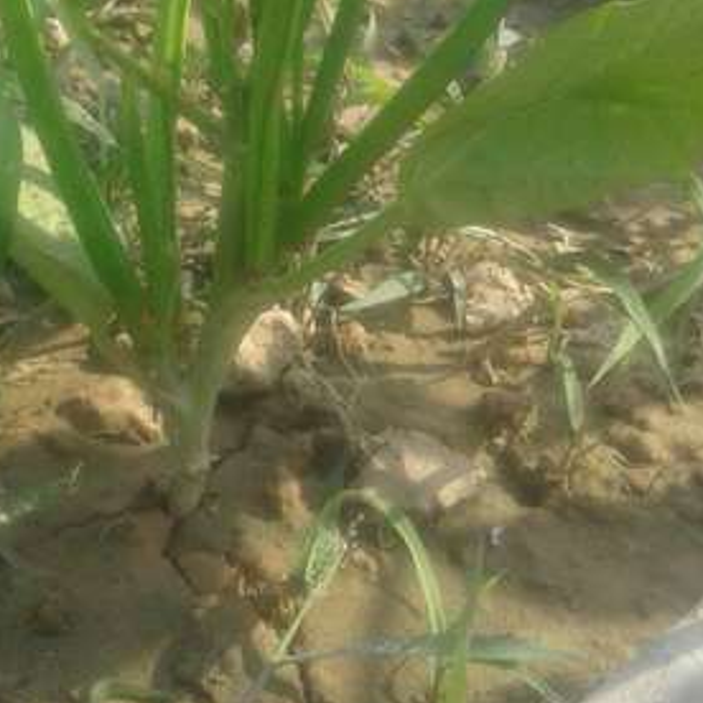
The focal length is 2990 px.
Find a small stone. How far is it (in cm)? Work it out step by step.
Location: (421, 475)
Opposite edges: (365, 464), (480, 487)
Span in pixels = √((480 - 365)² + (487 - 464)²) = 117 px
Physical span ≈ 2.5 cm
Distance from the camera = focal length · physical span / span in pixels = 2990 · 2.5 / 117 = 63.9 cm
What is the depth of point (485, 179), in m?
0.574
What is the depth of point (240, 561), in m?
0.608
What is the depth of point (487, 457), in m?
0.644
